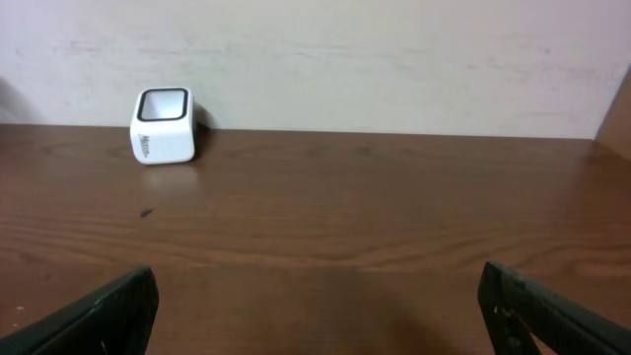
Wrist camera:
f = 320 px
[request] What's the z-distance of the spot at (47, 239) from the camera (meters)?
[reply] 0.345 m
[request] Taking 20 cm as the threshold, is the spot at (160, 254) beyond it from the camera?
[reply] yes
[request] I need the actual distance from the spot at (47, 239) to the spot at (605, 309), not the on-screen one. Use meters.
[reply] 0.553 m
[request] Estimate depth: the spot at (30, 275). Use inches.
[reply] 11.9 in
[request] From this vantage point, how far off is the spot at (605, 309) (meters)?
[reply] 0.279 m
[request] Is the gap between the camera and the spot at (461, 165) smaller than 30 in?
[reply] yes
